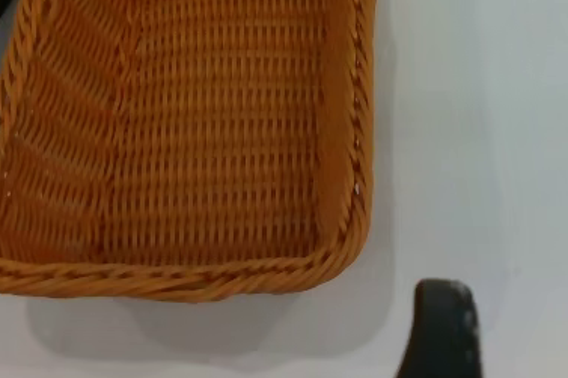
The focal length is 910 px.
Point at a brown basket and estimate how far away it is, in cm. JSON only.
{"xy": [175, 122], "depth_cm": 56.0}
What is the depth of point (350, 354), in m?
0.479
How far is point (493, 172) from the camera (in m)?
0.534
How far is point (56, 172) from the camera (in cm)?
50.8
